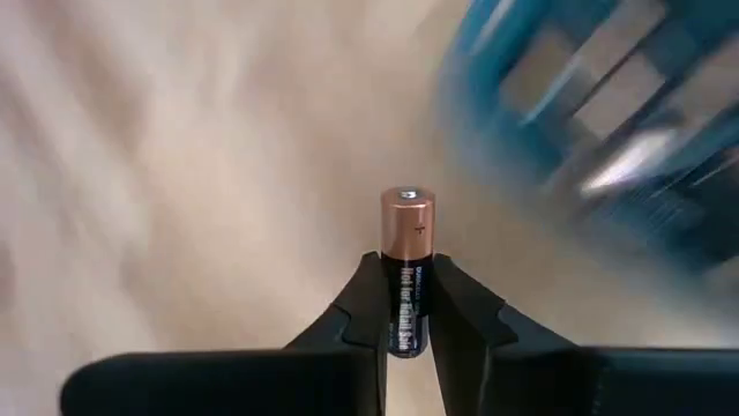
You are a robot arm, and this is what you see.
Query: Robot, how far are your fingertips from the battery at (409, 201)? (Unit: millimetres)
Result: 30 mm.
